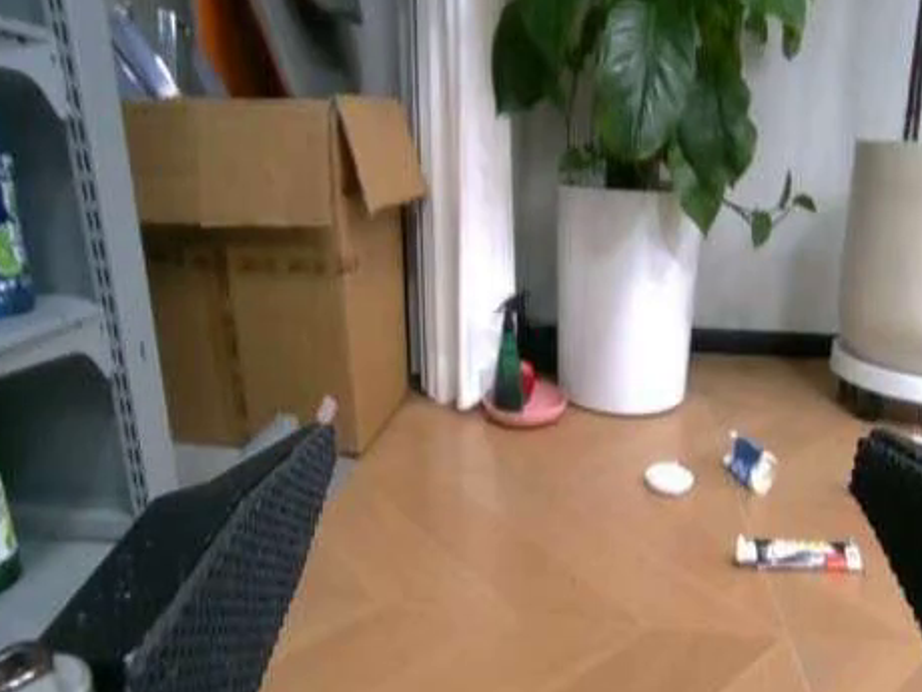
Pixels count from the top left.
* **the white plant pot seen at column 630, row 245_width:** 31.9 centimeters.
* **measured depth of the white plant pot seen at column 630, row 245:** 146.3 centimeters.
